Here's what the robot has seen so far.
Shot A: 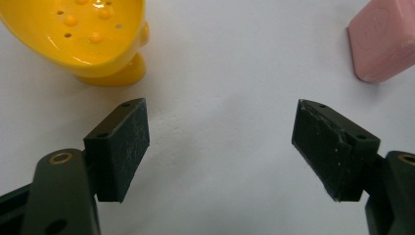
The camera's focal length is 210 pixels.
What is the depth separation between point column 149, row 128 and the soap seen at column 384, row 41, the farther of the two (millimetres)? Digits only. 32
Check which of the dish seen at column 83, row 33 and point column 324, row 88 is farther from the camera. point column 324, row 88
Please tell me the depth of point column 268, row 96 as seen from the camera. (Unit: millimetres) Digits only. 172
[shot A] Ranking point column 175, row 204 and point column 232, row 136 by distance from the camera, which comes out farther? point column 232, row 136
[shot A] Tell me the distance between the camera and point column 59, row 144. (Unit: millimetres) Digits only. 128
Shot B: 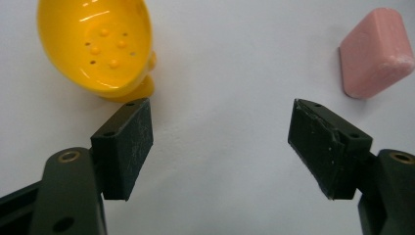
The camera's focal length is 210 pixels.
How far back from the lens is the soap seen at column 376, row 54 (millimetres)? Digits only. 184
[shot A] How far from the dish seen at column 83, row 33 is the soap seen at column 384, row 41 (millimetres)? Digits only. 231
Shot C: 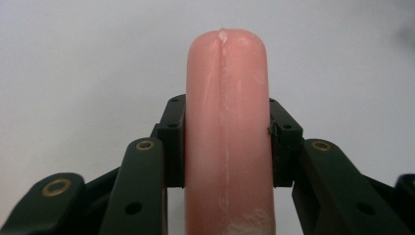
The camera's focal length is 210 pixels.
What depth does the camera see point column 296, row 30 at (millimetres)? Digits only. 211
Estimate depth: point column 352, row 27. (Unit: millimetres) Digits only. 221
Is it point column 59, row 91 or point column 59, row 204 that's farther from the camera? point column 59, row 91
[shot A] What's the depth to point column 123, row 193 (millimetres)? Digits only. 80
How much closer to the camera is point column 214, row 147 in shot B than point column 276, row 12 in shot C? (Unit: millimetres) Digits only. 40
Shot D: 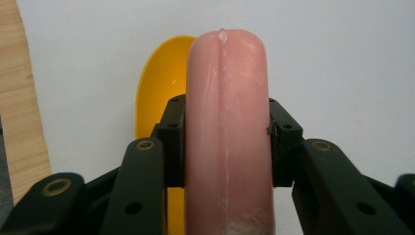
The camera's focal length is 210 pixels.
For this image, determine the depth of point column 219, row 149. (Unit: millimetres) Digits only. 63
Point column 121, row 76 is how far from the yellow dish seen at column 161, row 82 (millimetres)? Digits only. 60
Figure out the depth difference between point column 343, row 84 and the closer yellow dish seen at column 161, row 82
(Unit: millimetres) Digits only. 57
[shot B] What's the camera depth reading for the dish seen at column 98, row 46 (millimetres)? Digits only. 176
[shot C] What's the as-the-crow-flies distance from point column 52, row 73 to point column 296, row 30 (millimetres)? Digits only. 226
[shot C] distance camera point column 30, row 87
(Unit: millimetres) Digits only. 169
